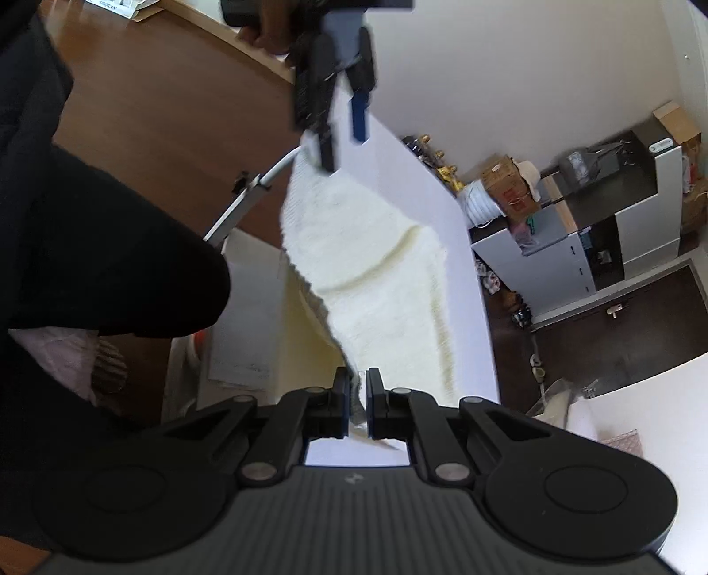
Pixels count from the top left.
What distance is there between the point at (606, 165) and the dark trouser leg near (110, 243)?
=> About 2.834 m.
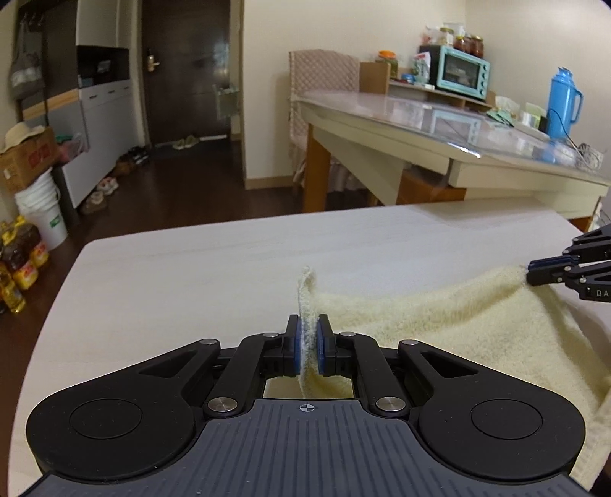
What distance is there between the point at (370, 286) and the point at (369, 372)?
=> About 0.172 m.
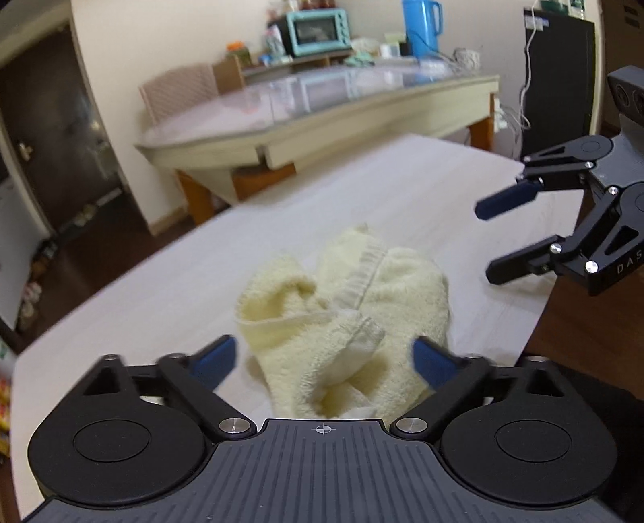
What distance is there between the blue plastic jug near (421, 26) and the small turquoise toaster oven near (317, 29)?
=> About 0.970 m.
